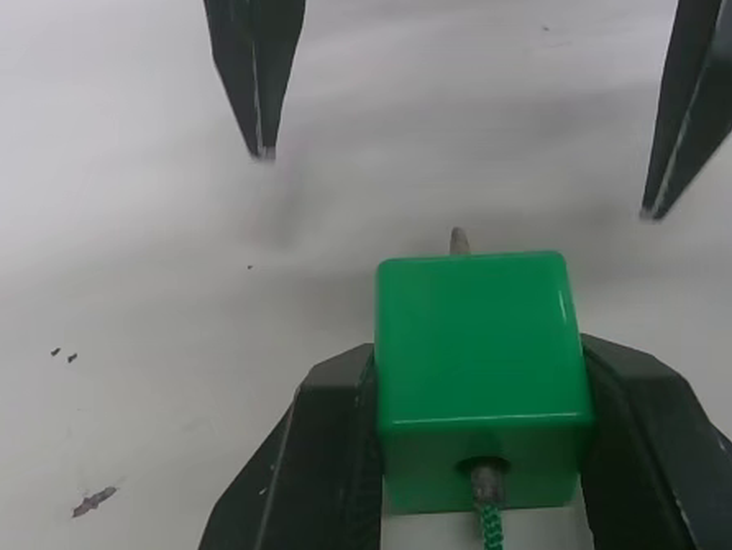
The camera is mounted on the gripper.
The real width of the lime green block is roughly 26 mm.
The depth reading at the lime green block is 86 mm.
